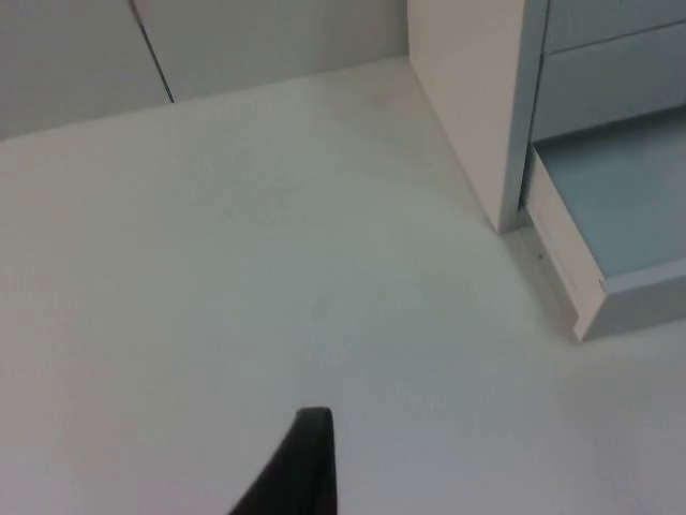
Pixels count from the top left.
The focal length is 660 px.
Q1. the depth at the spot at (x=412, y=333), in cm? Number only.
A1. 50.5

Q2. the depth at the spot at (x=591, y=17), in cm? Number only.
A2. 40.4

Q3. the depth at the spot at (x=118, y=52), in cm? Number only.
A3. 65.2

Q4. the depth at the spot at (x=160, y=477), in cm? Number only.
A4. 45.5

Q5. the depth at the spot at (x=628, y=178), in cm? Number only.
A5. 54.2

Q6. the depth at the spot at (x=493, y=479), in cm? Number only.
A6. 43.0

